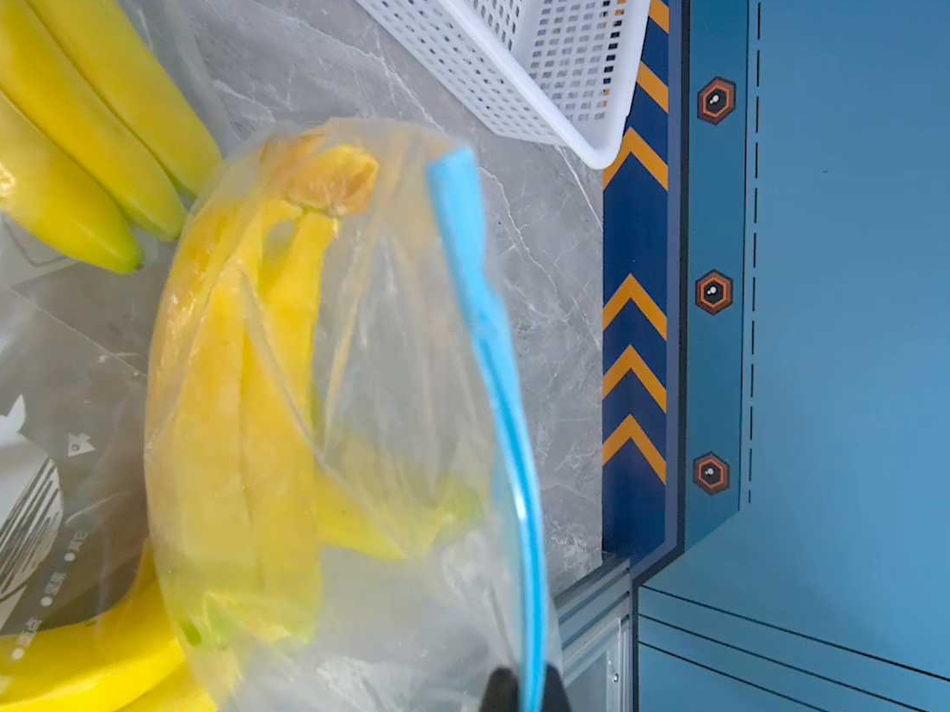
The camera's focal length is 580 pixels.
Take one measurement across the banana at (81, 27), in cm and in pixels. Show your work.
Real size ≈ 3.2 cm
Opposite edges: (58, 42), (118, 5)
Size in pixels = √((118 - 58)² + (42 - 5)²) = 70 px
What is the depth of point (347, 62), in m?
0.390
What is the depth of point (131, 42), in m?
0.268
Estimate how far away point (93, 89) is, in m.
0.256
